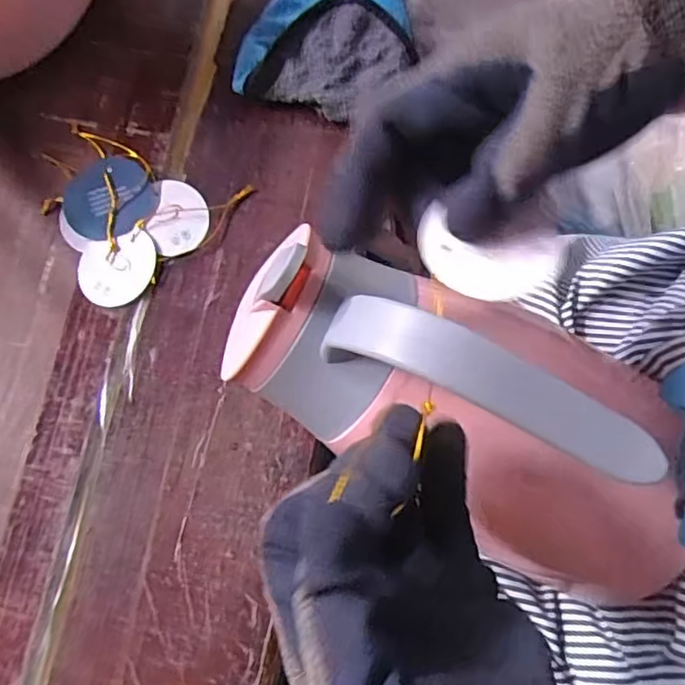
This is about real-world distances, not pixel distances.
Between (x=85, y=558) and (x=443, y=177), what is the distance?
287mm

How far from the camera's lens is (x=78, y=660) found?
33.9 centimetres

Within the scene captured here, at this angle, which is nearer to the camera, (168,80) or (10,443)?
(10,443)

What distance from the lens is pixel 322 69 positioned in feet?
1.337

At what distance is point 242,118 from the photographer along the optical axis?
41.9 centimetres

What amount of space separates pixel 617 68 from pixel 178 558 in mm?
322

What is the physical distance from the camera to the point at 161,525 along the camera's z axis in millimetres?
355

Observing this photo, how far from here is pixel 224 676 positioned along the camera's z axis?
0.331 metres

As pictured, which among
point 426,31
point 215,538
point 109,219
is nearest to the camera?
point 215,538

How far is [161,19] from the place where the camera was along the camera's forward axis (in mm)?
446

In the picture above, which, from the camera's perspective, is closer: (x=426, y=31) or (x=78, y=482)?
(x=78, y=482)

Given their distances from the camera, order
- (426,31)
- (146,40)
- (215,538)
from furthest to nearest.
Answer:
(426,31)
(146,40)
(215,538)

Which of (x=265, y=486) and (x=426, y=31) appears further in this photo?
(x=426, y=31)

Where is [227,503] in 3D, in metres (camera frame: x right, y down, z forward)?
(-0.067, 0.094, 0.357)

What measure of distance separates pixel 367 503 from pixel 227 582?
0.193 metres

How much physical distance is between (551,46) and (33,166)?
1.112 ft

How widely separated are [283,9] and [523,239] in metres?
0.290

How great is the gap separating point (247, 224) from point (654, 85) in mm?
244

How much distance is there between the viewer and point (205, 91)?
42.8 centimetres

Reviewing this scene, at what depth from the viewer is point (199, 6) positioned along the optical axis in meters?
0.448

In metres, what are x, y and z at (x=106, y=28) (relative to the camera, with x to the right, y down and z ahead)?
(-0.169, -0.224, 0.440)

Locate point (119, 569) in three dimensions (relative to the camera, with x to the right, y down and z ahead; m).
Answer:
(-0.127, 0.129, 0.351)

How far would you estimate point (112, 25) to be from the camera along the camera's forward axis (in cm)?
44.0
